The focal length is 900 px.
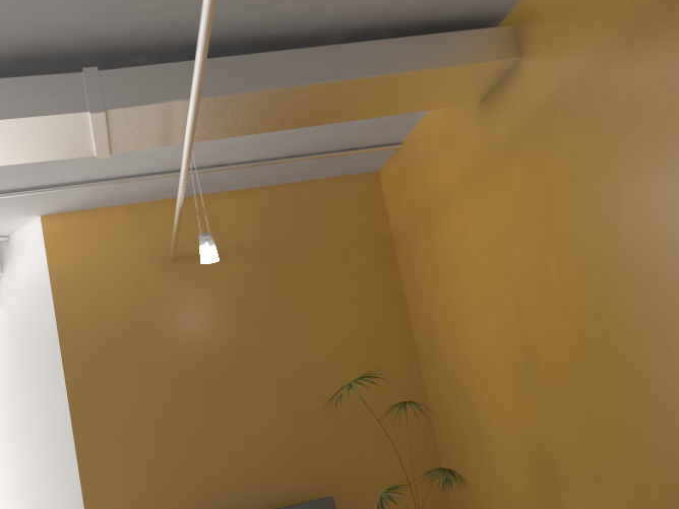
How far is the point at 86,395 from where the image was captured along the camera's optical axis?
33.4 feet

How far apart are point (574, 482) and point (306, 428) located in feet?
12.9

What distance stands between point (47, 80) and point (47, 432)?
5.40m

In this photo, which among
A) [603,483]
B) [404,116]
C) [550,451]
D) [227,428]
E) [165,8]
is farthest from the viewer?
[227,428]

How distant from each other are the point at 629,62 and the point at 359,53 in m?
2.11

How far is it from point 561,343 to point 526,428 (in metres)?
1.30

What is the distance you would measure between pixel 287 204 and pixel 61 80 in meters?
4.92

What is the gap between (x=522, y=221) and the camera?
7.63 metres

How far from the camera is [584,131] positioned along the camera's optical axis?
641cm

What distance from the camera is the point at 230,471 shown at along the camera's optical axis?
33.8 feet

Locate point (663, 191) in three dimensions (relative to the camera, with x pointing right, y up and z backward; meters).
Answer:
(2.06, 0.40, -5.60)

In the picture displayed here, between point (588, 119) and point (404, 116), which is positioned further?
point (404, 116)

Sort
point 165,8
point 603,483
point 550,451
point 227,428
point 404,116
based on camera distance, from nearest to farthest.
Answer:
point 165,8 < point 603,483 < point 550,451 < point 404,116 < point 227,428

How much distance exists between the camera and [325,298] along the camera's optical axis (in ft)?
35.9

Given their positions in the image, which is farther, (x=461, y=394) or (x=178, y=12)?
(x=461, y=394)

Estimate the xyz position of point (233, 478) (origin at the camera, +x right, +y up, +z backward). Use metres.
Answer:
(-1.19, -2.52, -10.29)

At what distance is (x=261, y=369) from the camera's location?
10.6 metres

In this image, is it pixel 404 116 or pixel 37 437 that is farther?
pixel 37 437

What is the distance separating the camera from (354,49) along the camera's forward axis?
689cm

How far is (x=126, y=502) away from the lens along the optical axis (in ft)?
32.9

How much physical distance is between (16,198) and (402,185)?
421cm

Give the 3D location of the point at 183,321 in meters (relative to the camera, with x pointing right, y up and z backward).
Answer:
(-1.79, -0.77, -10.55)

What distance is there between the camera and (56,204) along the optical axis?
400 inches
